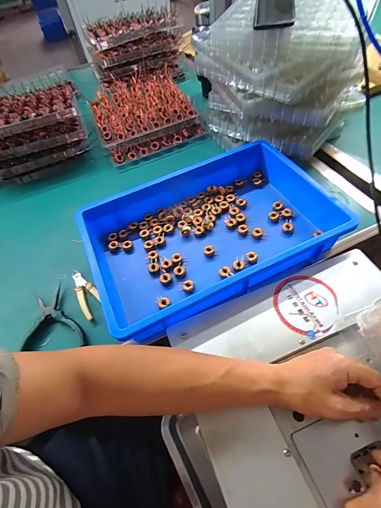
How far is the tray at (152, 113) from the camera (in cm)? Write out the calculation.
Opposite edges: (98, 136), (191, 101)
True size ≈ 29.9 cm
Size in pixels = √((191 − 98)² + (136 − 101)²) = 99 px
Focal length ≈ 270 px
Distance from the camera = focal length × true size ÷ size in pixels = 270 × 29.9 ÷ 99 = 81.5 cm
